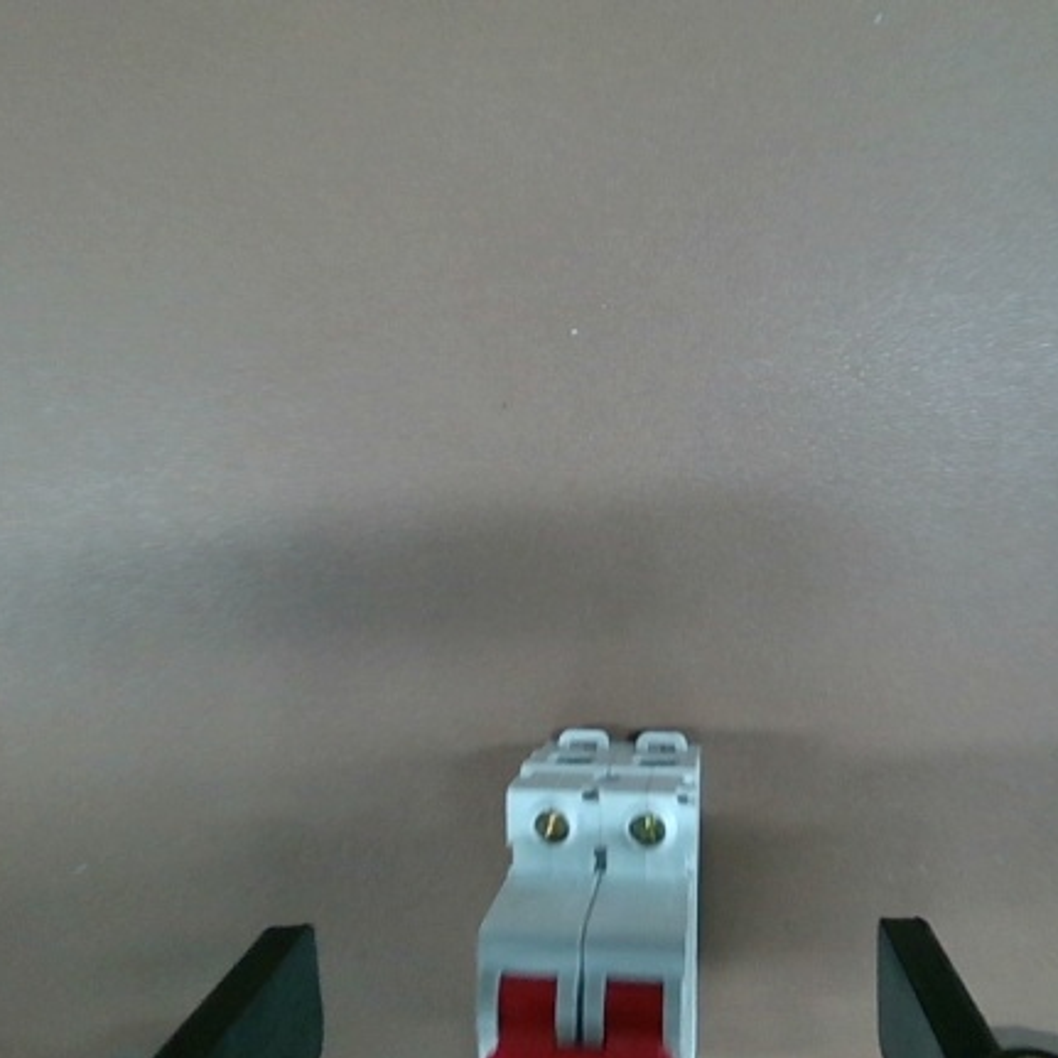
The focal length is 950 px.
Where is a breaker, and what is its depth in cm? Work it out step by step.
Position in the image: (587, 946)
Edges: (480, 951), (696, 954)
Size in the image = √((696 − 480)² + (954 − 951)²) = 216 px
Actual size ≈ 3.6 cm
Depth = focal length × actual size / size in the image = 950 × 3.6 / 216 = 15.8 cm
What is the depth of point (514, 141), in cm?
20.0
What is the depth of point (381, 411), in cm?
20.9
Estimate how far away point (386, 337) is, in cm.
20.7
